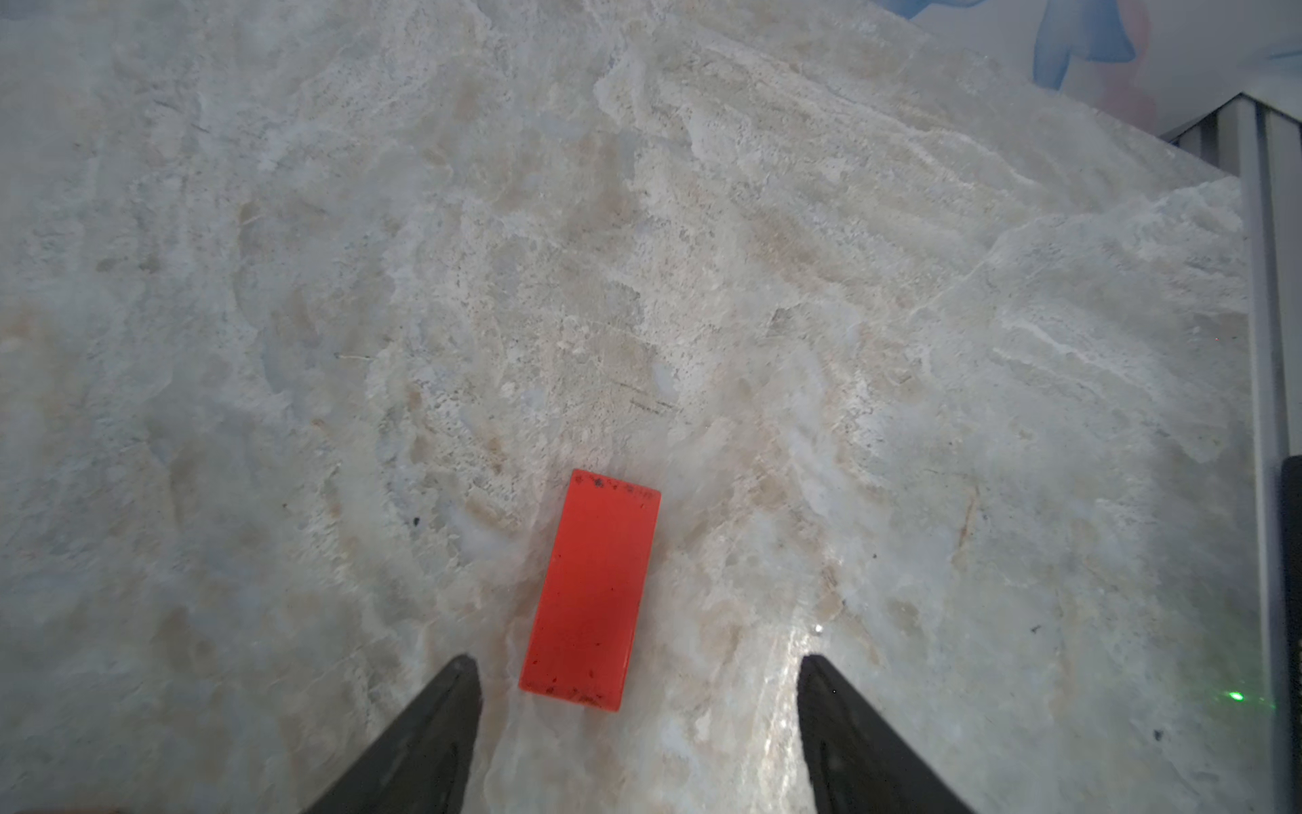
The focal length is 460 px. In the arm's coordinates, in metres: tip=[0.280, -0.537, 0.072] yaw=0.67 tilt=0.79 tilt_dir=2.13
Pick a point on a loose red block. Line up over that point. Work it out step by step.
Loose red block: pixel (592, 592)
Going straight down, the gripper lands at: (626, 642)
Offset right in the picture ≈ -0.010 m
Offset up in the picture ≈ 0.013 m
Picture right, in the arm's axes = (cos(yaw), sin(yaw)) = (cos(0.67), sin(0.67)) = (0.784, 0.621)
Picture up, in the arm's axes = (-sin(yaw), cos(yaw)) = (-0.621, 0.784)
Move = offset right * picture right + offset up * picture up = -0.010 * (0.784, 0.621) + 0.013 * (-0.621, 0.784) = (-0.016, 0.004) m
Target = tip + move = (0.280, -0.537) + (-0.016, 0.004) = (0.264, -0.533) m
Distance to move = sqrt((-0.016)^2 + 0.004^2) = 0.016 m
Lined up before moving (within 0.02 m)? 0.016 < 0.02, so yes
